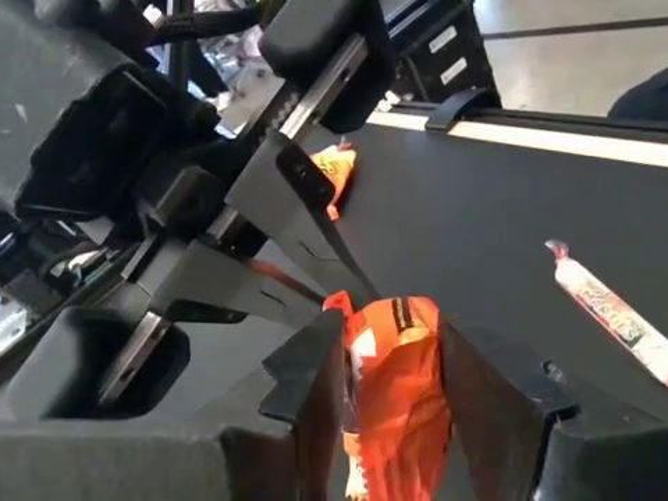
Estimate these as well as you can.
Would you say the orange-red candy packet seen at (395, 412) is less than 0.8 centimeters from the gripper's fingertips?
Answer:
no
